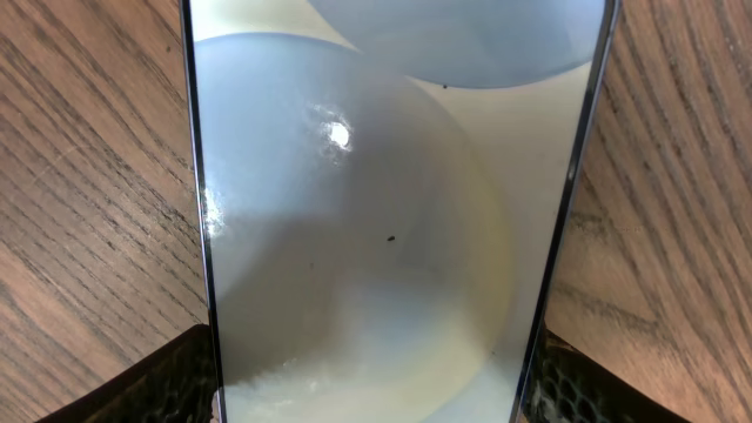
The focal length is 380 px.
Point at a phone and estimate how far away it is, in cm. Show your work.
Position in the image: (393, 112)
Opposite edges: (200, 211), (566, 211)
Size in the image = 566 - 200 = 366 px
Actual size ≈ 7.4 cm
Distance from the camera = focal length × actual size / size in the image = 380 × 7.4 / 366 = 7.7 cm
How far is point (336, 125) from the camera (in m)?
0.071
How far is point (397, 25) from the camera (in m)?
0.067
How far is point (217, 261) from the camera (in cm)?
8.1
